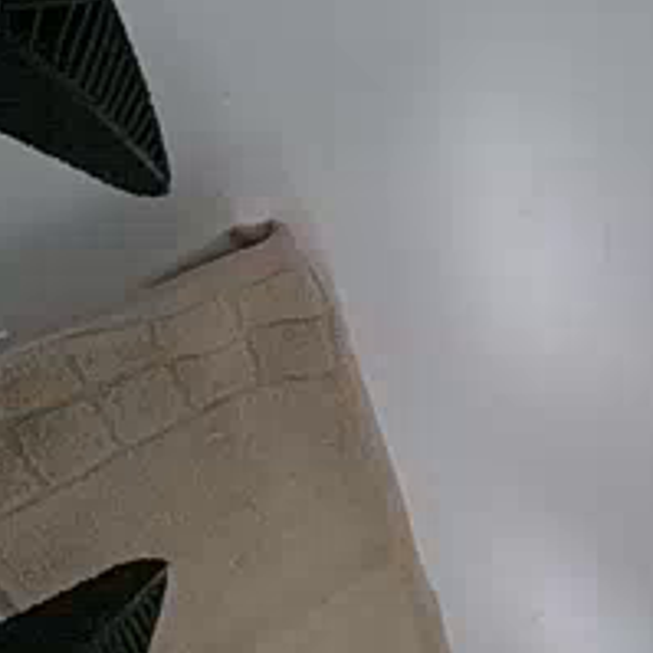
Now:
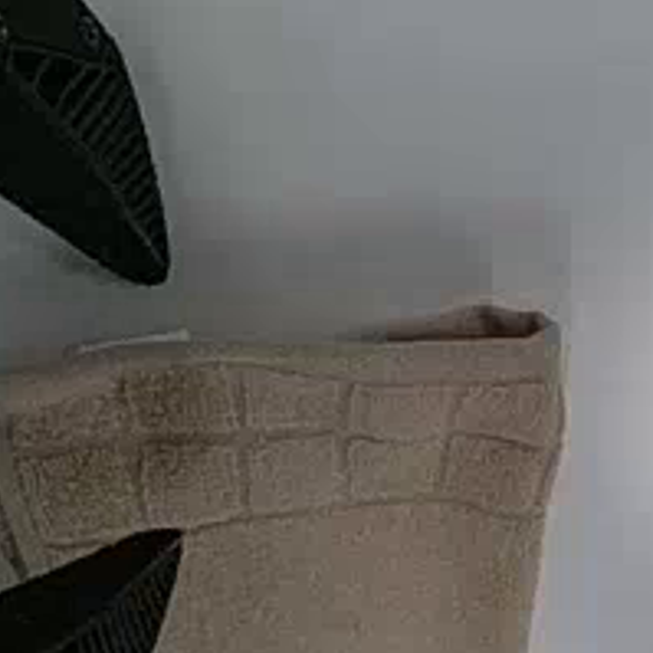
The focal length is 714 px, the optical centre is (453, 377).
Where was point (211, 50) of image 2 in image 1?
[26, 224]
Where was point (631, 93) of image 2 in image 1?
[325, 141]
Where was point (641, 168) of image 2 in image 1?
[353, 184]
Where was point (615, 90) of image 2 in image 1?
[313, 143]
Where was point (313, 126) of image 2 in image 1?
[114, 243]
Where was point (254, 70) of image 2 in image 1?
[60, 225]
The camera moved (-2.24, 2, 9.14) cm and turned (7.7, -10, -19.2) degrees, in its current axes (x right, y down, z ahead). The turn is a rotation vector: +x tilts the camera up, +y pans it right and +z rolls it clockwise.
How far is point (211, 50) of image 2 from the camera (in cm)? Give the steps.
In image 1: (26, 224)
Lens distortion: small
Without the rotation = (26, 224) rotated by (-7.7, 10, 19.2) degrees = (237, 230)
Shift in y = 230 − 50 = 180 px
Pixels from centre = 230 − 377 = -147 px
Depth = (focal length × move down − pixels from centre × move ahead) / shift = (714 × 2 − (-147) × 9.14) / 180 = (1428 − (-1343.58)) / 180 = 2771.58 / 180 = 15.4 cm
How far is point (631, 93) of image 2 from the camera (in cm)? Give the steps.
In image 1: (325, 141)
Lens distortion: small
Without the rotation = (325, 141) rotated by (-7.7, 10, 19.2) degrees = (516, 236)
Shift in y = 236 − 93 = 143 px
Pixels from centre = 236 − 377 = -141 px
Depth = (focal length × move down − pixels from centre × move ahead) / shift = (714 × 2 − (-141) × 9.14) / 143 = (1428 − (-1288.74)) / 143 = 2716.74 / 143 = 19.0 cm
